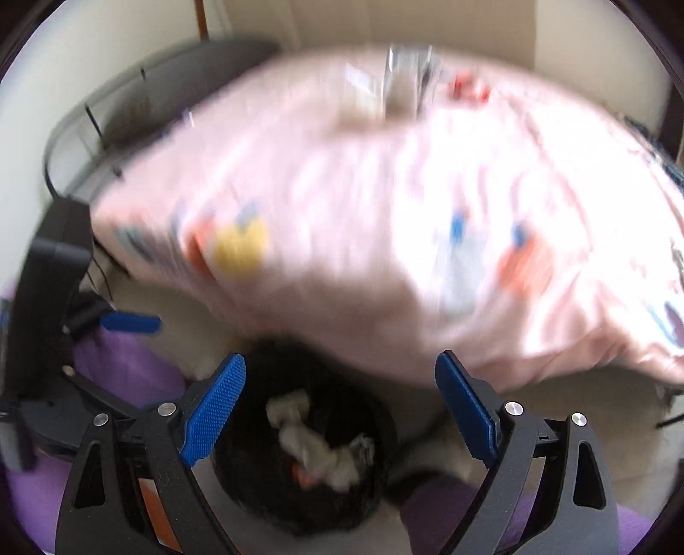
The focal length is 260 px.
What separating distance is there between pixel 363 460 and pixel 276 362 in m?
0.206

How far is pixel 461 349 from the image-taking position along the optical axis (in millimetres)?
124

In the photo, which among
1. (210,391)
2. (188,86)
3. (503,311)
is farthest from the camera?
(188,86)

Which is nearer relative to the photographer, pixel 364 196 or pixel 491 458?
pixel 491 458

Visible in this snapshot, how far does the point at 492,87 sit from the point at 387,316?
0.476 meters

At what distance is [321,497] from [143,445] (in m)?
0.382

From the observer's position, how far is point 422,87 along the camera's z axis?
201 millimetres

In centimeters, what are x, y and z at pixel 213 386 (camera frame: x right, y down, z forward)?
(-4.4, 3.7, 8.3)

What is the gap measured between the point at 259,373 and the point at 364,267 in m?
0.254

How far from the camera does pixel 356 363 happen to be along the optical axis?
0.656 feet

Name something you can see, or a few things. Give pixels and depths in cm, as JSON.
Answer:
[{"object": "round black-lined bin", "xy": [238, 482], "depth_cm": 25.9}, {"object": "pink patterned quilt", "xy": [384, 214], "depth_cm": 16.3}]

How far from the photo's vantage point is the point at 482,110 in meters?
0.251

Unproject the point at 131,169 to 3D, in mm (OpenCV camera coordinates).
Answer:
(-389, -218, 349)

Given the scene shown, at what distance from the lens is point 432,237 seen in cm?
14.6

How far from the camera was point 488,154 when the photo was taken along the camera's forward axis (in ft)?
0.628

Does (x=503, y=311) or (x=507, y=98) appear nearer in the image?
(x=503, y=311)

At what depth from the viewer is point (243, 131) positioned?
30.0 cm

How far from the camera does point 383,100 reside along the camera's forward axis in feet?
0.697
